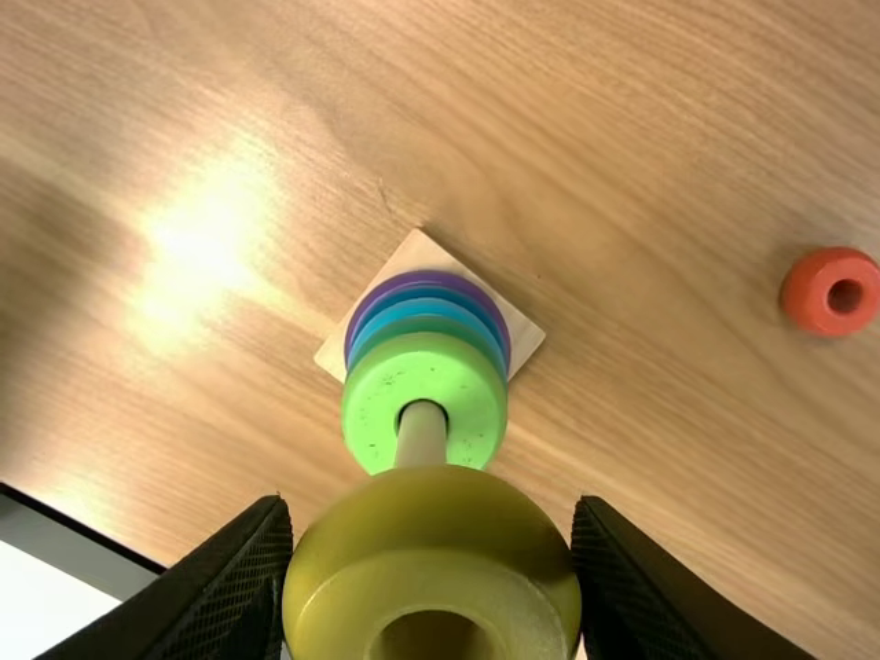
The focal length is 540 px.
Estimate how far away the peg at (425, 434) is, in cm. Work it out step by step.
Real span ≈ 1.4 cm
Edges: (398, 433), (446, 436)
Span in pixels = √((446 − 398)² + (436 − 433)²) = 48 px
Depth = focal length × real span / span in pixels = 540 × 1.4 / 48 = 15.8 cm
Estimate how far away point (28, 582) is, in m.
0.328
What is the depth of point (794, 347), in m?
0.280
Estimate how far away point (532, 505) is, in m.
0.085
